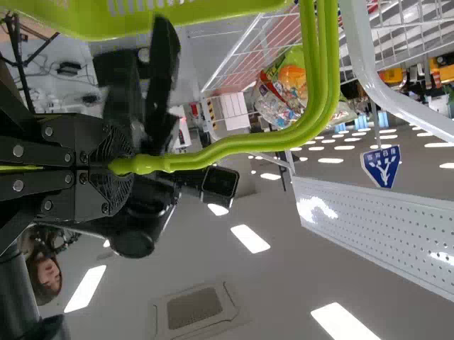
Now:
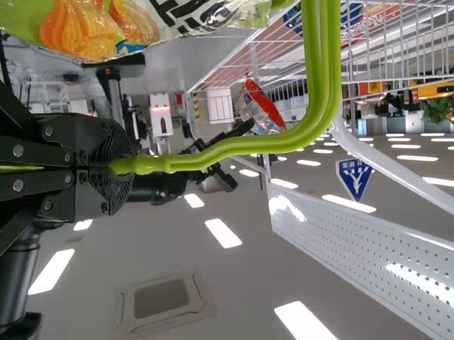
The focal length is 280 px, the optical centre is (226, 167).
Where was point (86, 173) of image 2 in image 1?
on the gripper
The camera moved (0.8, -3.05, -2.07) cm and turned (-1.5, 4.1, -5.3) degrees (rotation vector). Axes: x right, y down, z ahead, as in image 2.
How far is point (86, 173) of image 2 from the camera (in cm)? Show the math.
Same point in image 1: it moves with the camera, so can't triangulate
Estimated depth ≈ 15.8 cm
